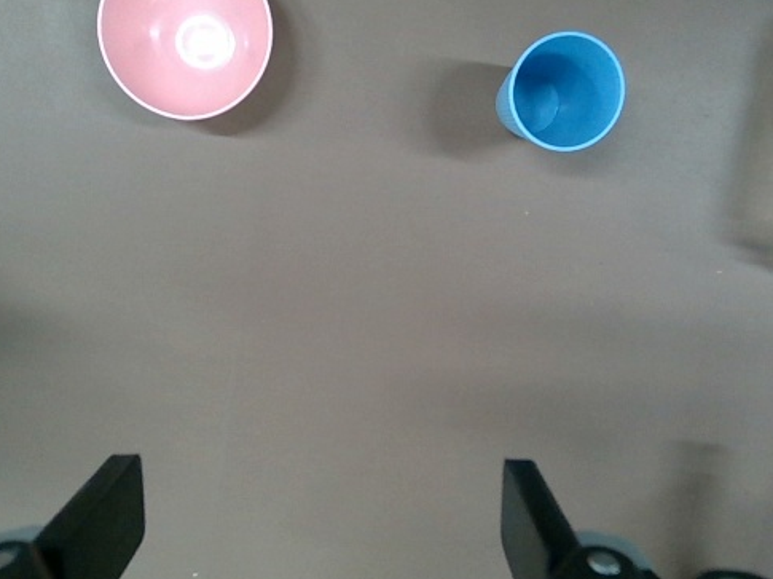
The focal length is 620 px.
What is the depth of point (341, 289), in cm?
56.5
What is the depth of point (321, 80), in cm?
53.6
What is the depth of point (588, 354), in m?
0.58
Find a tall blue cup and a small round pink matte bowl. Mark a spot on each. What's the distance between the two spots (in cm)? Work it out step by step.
Tall blue cup: pixel (561, 94), depth ≈ 53.1 cm
Small round pink matte bowl: pixel (185, 23), depth ≈ 51.5 cm
Gap in the image plane ≈ 32.5 cm
Depth gap = 53.1 − 51.5 = 1.6 cm
Distance = √(gap in the image plane² + depth gap²) = √(32.5² + 1.6²) = 32.5 cm
